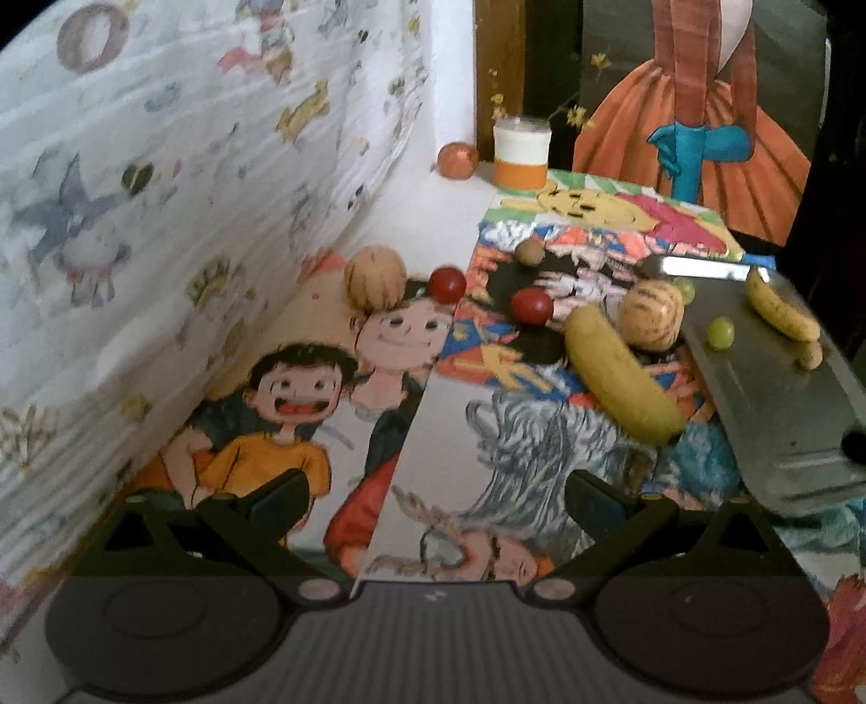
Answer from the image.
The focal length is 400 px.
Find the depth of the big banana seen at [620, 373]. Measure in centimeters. 23.0cm.
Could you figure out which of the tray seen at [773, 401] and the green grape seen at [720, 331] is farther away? The green grape.
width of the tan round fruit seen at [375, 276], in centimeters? 4.9cm.
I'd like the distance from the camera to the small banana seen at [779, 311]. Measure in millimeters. 282mm.
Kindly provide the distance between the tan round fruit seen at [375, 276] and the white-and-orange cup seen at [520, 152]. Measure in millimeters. 353mm.
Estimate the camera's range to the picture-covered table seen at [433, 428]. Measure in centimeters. 23.1cm.
